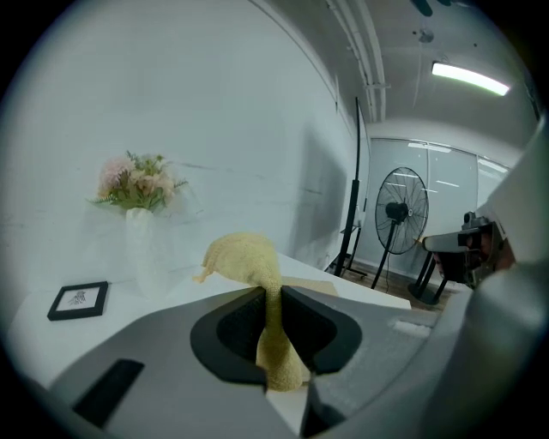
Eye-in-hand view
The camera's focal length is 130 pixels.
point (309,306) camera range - 7.0 centimeters.
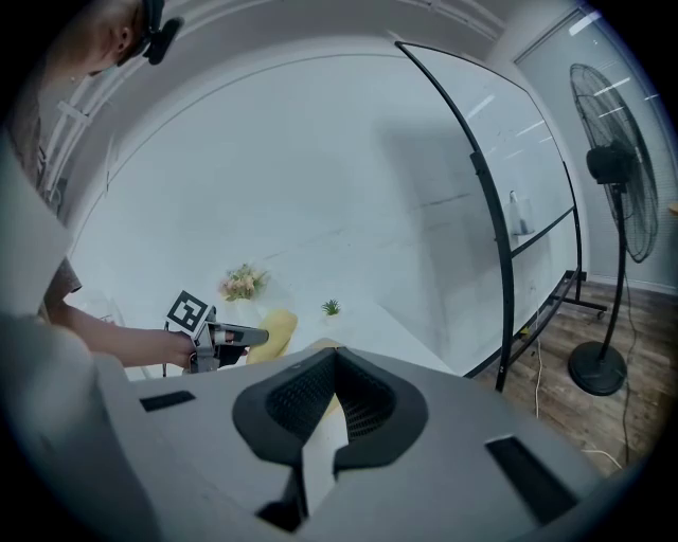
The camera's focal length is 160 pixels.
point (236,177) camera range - 56.7 centimeters.
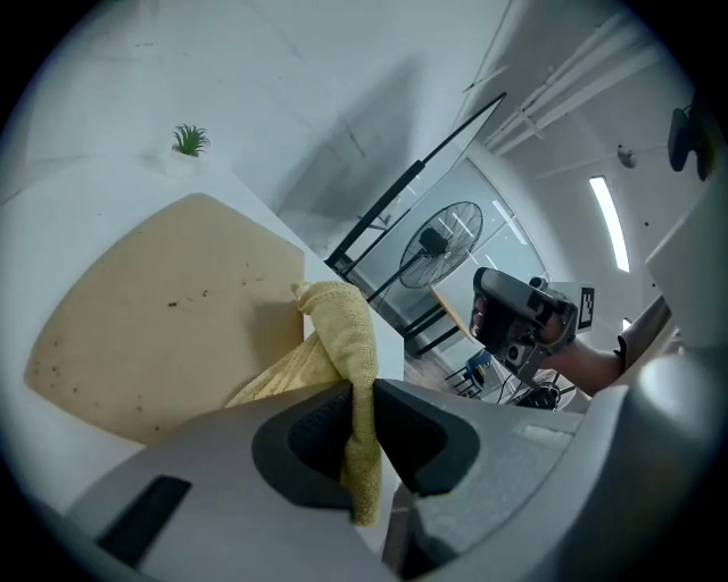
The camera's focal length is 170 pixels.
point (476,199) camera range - 215.2 centimeters.
